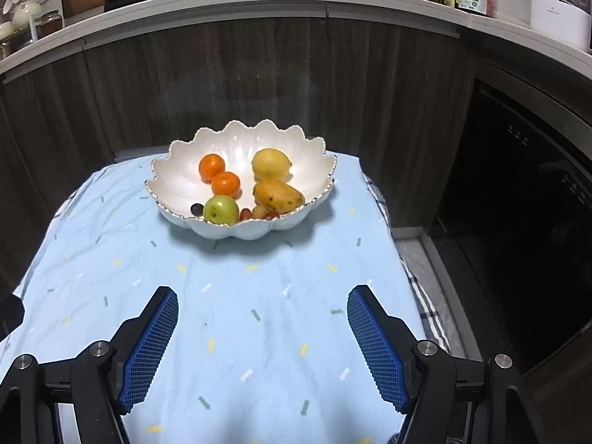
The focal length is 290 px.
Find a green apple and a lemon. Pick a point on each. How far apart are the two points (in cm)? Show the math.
Green apple: pixel (220, 210), depth: about 37.6 cm
Lemon: pixel (269, 163), depth: about 45.0 cm
Difference in the image plane: about 9.9 cm
Depth difference = 45.0 - 37.6 = 7.4 cm
Distance = sqrt(difference in the image plane^2 + depth difference^2) = sqrt(9.9^2 + 7.4^2) = 12.4 cm
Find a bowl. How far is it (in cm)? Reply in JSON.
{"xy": [176, 187], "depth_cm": 46.1}
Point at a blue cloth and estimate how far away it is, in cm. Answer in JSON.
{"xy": [264, 401], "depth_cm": 22.6}
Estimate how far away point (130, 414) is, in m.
0.209
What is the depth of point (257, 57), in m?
0.586
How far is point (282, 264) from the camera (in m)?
0.355
